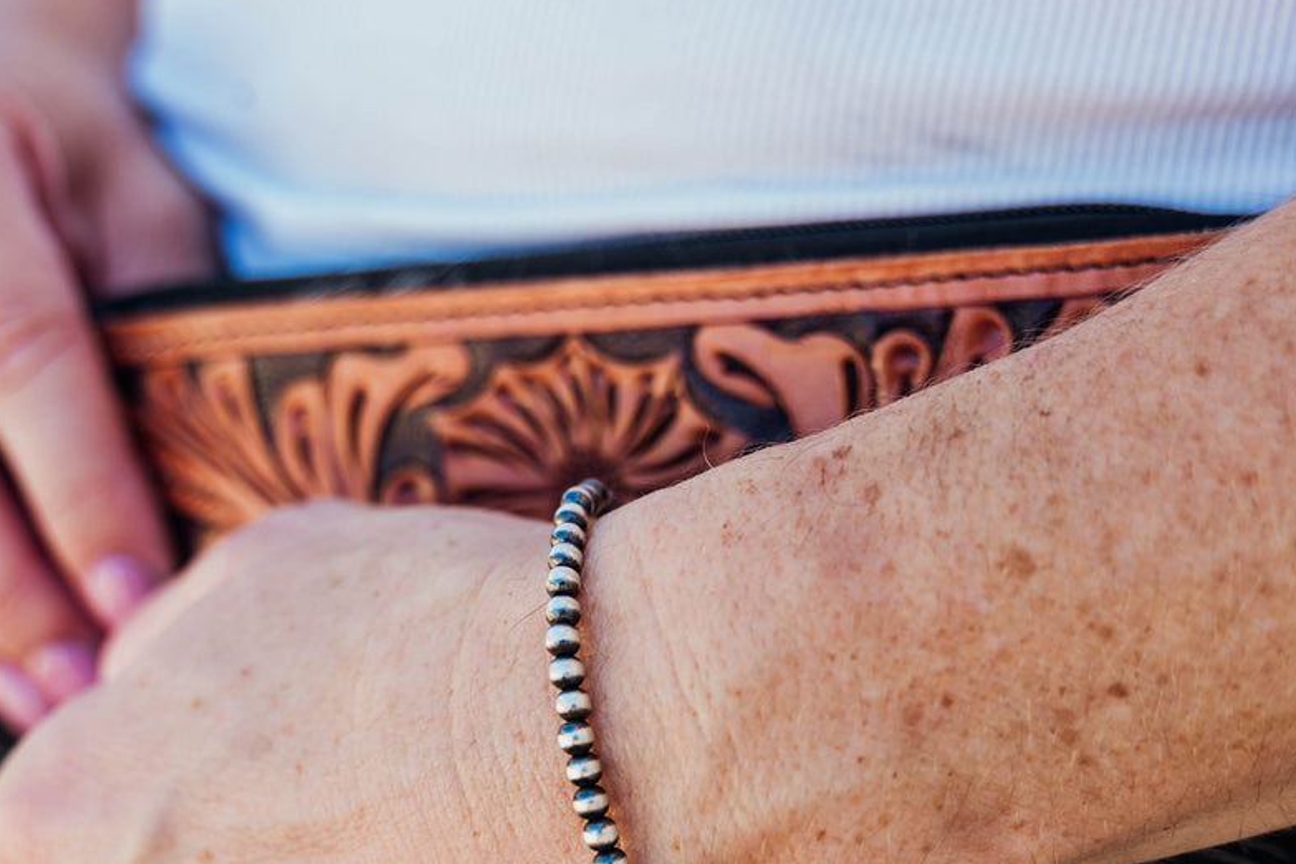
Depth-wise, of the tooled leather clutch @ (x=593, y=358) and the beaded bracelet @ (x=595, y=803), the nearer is the beaded bracelet.
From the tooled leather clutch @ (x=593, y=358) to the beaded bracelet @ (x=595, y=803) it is 6 centimetres.
